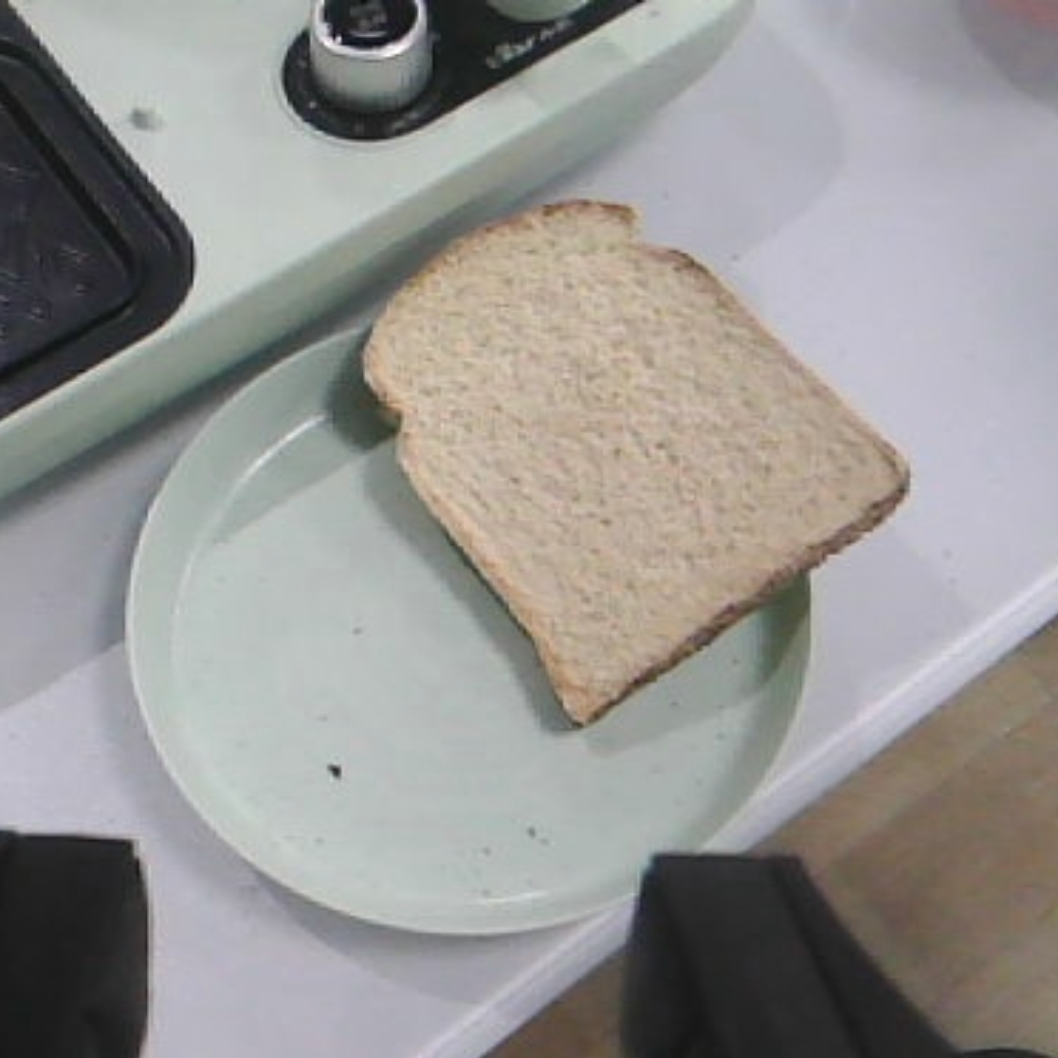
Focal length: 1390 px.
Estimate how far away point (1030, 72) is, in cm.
47.2
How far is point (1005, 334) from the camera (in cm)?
43.1
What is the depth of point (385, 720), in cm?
38.1
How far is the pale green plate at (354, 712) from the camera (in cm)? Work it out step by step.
Actual size ≈ 17.5 cm
Edge pixels: (151, 513), (714, 830)
Size in pixels = √((714 − 151)² + (830 − 513)²) = 646 px
Depth = focal length × actual size / size in pixels = 1390 × 17.5 / 646 = 37.7 cm
